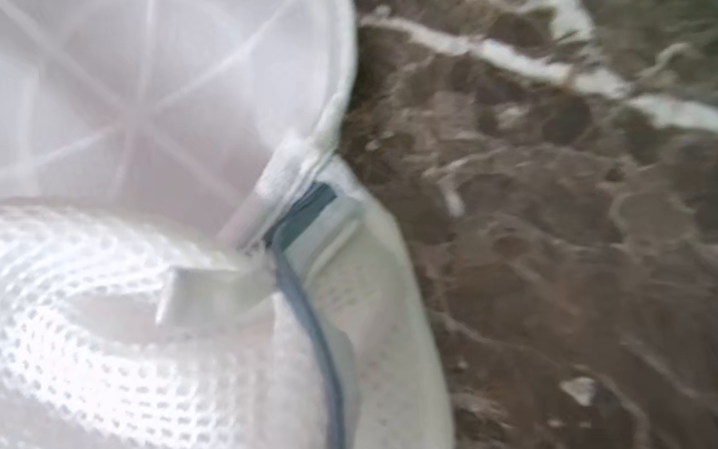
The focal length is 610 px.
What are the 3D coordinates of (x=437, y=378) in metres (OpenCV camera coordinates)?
(0.019, 0.039, 0.172)

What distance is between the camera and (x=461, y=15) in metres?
0.19

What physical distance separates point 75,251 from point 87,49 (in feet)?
0.40

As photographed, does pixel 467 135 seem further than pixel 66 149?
No

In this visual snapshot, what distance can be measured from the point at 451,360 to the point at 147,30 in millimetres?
143

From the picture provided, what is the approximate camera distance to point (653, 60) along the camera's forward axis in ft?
0.57

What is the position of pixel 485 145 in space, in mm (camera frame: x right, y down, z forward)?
(33, -20, 181)

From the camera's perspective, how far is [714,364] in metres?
0.16

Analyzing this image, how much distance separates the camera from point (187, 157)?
196 mm

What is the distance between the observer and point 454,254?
178 millimetres

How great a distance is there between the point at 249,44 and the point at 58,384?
12.5cm

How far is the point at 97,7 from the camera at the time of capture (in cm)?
20.9

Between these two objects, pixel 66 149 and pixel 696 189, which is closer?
pixel 696 189

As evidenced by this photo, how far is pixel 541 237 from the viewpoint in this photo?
174 millimetres

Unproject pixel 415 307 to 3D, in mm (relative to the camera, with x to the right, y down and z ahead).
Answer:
(14, 21, 176)

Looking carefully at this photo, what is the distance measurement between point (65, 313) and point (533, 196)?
12.3 cm

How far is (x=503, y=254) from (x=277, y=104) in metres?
0.08

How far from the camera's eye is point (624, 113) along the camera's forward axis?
175mm

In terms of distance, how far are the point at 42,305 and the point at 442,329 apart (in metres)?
0.11

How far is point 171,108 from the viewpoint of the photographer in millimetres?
200
